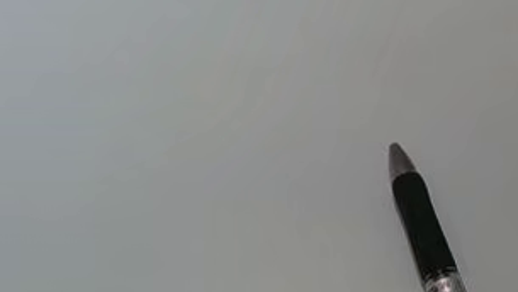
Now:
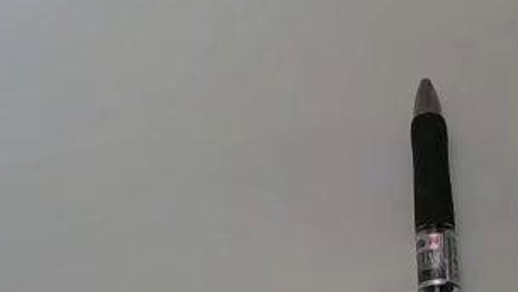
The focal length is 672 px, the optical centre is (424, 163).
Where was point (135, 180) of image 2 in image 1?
[183, 208]
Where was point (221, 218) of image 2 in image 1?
[263, 251]
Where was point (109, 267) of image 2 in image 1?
[154, 287]
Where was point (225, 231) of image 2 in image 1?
[266, 264]
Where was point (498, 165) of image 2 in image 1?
out of view
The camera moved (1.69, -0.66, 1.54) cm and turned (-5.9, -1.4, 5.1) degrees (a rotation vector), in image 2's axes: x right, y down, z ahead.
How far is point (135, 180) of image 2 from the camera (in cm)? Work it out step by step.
Match in image 1: (183, 208)
Lens distortion: small
Without the rotation = (183, 208) rotated by (5.9, 1.4, -5.1) degrees = (204, 159)
Disparity in x = 204 − 135 = 69 px
Pixels from centre = 204 − 424 = -220 px
Depth = (focal length × move right − pixels from centre × move ahead) / disparity = (672 × 1.69 − (-220) × 1.54) / 69 = (1135.68 − (-338.8)) / 69 = 1474.48 / 69 = 21.4 cm
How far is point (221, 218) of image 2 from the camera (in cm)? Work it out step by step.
Match in image 1: (263, 251)
Lens distortion: small
Without the rotation = (263, 251) rotated by (5.9, 1.4, -5.1) degrees = (287, 194)
Disparity in x = 287 − 221 = 66 px
Pixels from centre = 287 − 424 = -137 px
Depth = (focal length × move right − pixels from centre × move ahead) / disparity = (672 × 1.69 − (-137) × 1.54) / 66 = (1135.68 − (-210.98)) / 66 = 1346.66 / 66 = 20.4 cm
